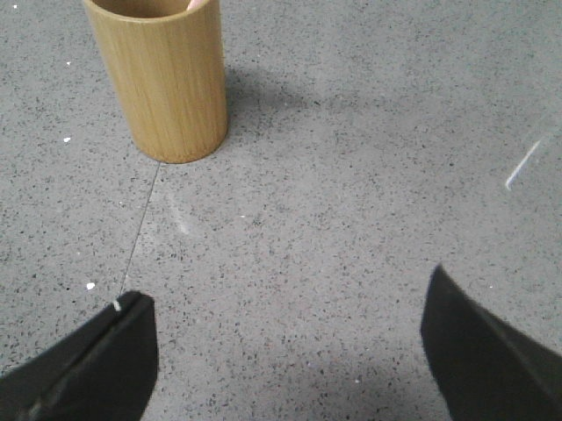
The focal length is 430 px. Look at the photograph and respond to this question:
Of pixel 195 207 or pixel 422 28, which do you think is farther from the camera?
pixel 422 28

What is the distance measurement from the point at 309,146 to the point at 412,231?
108mm

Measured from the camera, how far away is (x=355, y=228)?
1.060 ft

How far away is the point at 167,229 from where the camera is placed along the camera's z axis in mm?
317

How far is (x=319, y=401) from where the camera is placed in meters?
0.260

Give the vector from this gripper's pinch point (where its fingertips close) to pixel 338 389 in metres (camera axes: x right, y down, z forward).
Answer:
(0.034, 0.083, 0.147)

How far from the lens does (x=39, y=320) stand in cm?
27.9

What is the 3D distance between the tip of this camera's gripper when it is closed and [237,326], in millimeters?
175

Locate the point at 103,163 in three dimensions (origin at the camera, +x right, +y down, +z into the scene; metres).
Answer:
(-0.139, -0.029, 0.346)

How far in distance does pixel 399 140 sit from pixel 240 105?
14.3 centimetres

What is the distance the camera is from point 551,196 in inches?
13.60

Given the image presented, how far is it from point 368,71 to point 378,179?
12.6cm

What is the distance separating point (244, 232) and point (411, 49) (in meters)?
0.263

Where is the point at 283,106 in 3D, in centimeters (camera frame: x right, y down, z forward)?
(0.4, -8.4, 38.7)

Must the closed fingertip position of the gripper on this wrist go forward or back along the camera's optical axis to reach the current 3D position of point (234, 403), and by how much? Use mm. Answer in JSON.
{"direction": "forward", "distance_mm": 141}

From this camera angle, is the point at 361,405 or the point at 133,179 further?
the point at 133,179

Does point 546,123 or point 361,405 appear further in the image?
point 546,123

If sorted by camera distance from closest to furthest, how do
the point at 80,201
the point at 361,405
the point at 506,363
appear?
the point at 506,363 → the point at 361,405 → the point at 80,201

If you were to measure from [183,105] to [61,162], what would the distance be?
4.79 inches

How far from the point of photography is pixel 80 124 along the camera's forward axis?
0.367 metres

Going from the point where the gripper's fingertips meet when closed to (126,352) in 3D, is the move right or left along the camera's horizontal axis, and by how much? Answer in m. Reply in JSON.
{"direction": "left", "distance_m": 0.037}

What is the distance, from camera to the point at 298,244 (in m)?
0.315

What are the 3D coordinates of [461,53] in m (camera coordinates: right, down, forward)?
(0.182, -0.147, 0.434)

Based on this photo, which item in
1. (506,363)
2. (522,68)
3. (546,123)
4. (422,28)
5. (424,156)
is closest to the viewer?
(506,363)

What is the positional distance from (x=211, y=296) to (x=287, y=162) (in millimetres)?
126

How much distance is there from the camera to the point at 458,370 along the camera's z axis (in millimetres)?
94

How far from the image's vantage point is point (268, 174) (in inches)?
13.66
